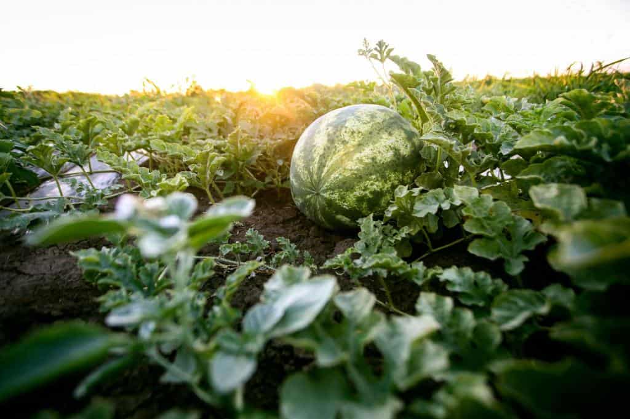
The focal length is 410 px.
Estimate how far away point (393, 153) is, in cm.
70.0
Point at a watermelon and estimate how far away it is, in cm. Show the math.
Position in the image: (352, 163)
Edge pixels: (298, 206), (408, 122)
Size in pixels = sqrt((408 - 298)**2 + (206 - 122)**2) = 138 px
Actual size ~ 23.8 cm
Distance = focal length * actual size / size in pixels = 410 * 23.8 / 138 = 70.7 cm
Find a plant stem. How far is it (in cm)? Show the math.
Position in the image: (443, 247)
Edge pixels: (414, 260), (471, 235)
Size in pixels = sqrt((471 - 414)**2 + (260 - 235)**2) = 62 px
Actual size ~ 9.2 cm
Distance = focal length * actual size / size in pixels = 410 * 9.2 / 62 = 60.8 cm
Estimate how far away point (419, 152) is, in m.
0.725
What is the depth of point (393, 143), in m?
0.704
